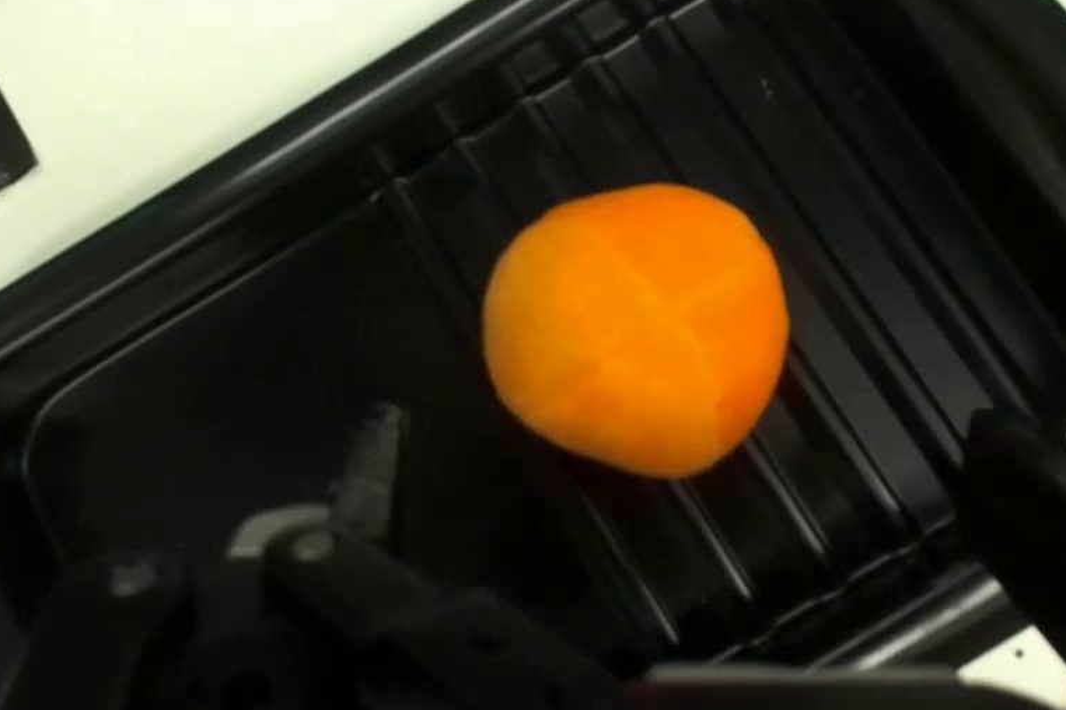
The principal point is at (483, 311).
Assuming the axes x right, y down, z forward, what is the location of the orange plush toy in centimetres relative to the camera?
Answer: 2.6, 0.4, 17.5
